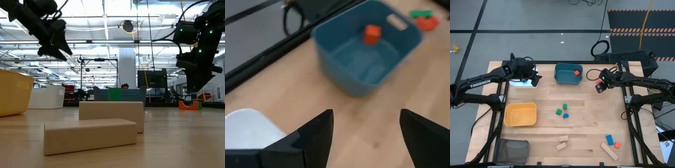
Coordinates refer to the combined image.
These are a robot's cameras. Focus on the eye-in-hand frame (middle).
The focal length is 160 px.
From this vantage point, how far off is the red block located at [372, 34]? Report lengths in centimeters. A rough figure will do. ~36 cm.
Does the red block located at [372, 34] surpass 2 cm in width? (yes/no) Yes.
